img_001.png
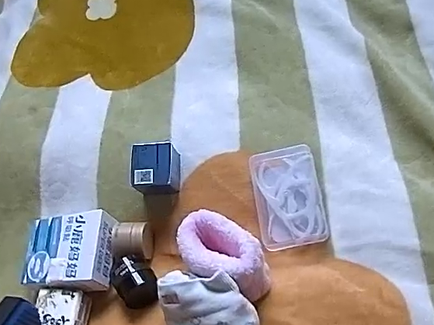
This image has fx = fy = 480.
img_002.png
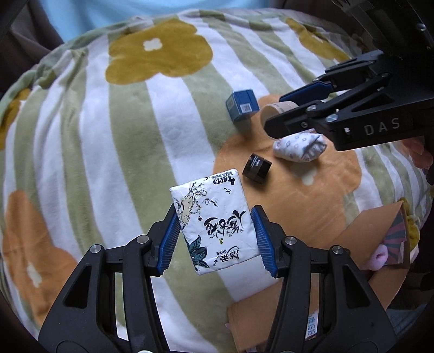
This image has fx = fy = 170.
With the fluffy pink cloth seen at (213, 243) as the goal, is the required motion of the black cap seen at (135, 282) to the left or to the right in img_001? right
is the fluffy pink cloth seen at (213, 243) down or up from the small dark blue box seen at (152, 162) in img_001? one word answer down
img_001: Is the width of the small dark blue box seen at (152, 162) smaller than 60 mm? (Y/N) Y.
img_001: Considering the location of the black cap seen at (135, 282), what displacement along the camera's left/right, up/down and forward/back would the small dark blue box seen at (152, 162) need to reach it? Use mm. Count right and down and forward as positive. [-10, +96, -31]
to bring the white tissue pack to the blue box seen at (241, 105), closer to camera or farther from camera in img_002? farther
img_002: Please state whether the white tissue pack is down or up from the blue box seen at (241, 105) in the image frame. down
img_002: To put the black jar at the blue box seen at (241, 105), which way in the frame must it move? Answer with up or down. up
